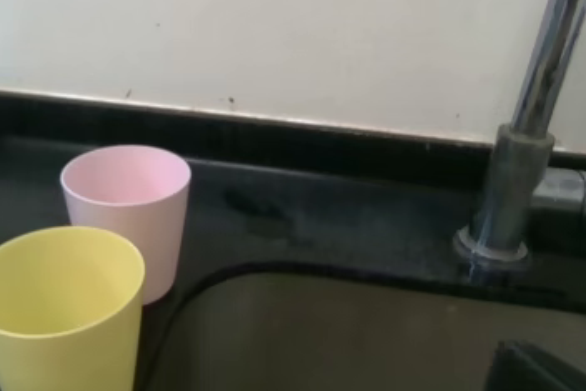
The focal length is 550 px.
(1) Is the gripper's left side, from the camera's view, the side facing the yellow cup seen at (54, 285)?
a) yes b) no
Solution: a
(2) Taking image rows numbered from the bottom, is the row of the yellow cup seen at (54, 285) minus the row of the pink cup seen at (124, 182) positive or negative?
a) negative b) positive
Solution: a
